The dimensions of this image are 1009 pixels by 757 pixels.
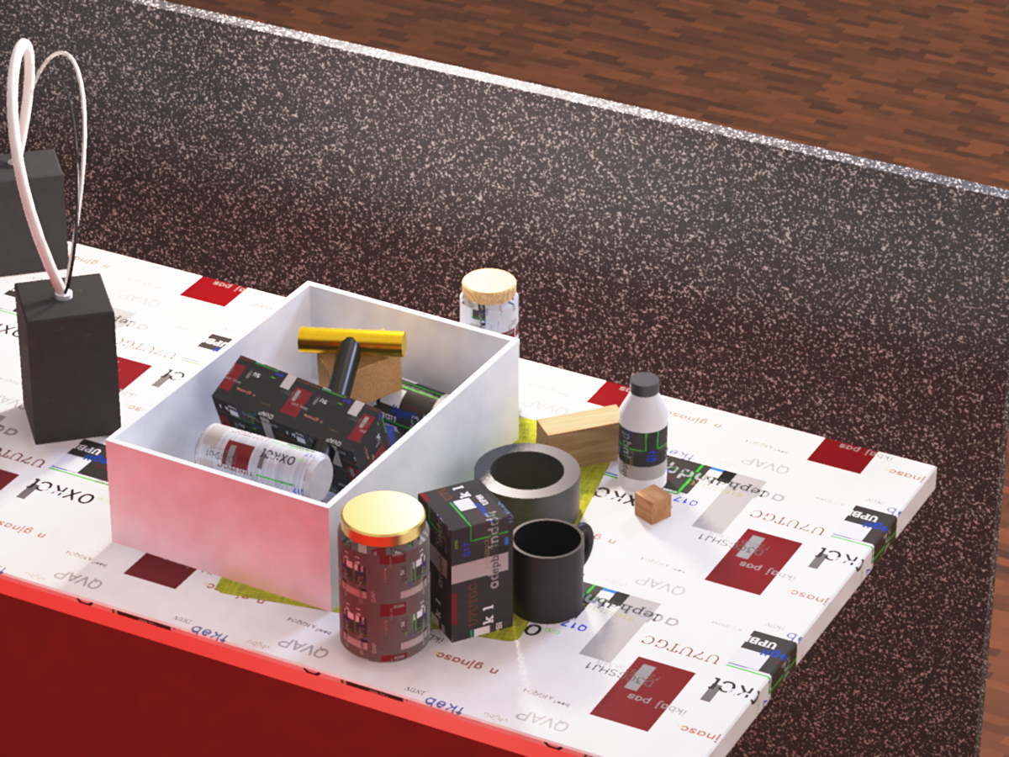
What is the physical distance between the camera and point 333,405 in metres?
3.531

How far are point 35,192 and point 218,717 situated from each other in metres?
1.061

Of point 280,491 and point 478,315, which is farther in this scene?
point 478,315

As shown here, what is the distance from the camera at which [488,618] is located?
338.1 centimetres

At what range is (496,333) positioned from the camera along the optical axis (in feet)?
12.006

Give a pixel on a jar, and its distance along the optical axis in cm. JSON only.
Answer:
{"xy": [383, 576], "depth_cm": 329.0}

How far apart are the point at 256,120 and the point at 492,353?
1.952ft

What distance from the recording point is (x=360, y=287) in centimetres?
415.4

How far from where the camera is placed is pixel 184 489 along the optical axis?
3.446 metres

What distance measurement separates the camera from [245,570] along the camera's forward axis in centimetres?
345.4

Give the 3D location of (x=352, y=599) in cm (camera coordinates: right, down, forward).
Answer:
(-14.4, 20.9, 331.6)

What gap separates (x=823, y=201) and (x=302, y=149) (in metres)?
0.664

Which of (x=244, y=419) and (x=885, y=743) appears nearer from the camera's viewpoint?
(x=244, y=419)

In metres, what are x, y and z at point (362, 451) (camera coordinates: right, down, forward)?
(-0.142, 0.073, 3.513)

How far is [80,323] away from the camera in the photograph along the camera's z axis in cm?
363.4

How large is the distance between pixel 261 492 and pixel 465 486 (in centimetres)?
20.0

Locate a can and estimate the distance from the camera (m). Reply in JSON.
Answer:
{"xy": [265, 461], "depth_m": 3.435}

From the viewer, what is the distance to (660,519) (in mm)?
3566

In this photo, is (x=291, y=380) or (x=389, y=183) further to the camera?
(x=389, y=183)
